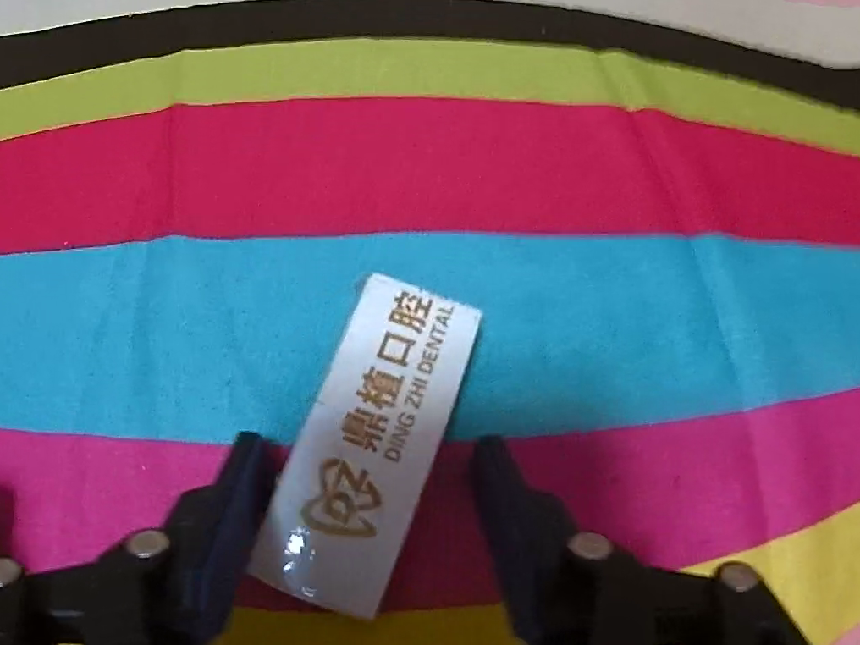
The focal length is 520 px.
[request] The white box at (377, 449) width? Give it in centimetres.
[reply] Roughly 3.0 centimetres
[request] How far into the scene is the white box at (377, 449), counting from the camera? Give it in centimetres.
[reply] Roughly 11.0 centimetres
